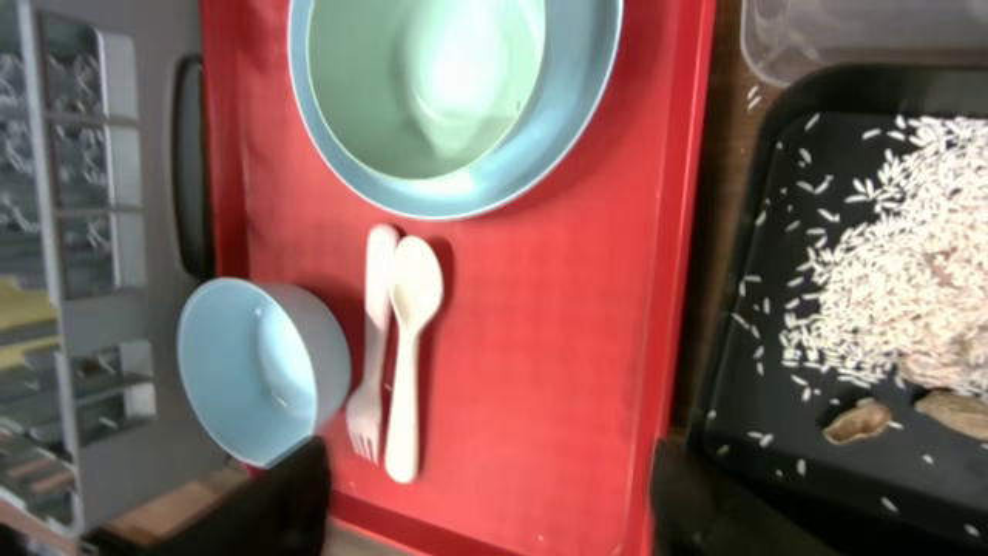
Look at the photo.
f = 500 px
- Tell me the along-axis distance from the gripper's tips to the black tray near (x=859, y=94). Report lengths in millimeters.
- Around 123 mm to go.
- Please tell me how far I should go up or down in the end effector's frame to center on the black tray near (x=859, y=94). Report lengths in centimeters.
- It's 5.6 cm up.
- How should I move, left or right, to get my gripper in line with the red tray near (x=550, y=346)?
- Should be right.
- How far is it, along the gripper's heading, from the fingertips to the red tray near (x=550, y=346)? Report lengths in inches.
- Roughly 6.1 in.
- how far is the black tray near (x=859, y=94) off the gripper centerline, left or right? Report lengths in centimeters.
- 13.6 cm to the right, roughly.
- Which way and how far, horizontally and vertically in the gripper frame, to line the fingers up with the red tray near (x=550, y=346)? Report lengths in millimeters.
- Shift 31 mm to the right and 73 mm down.
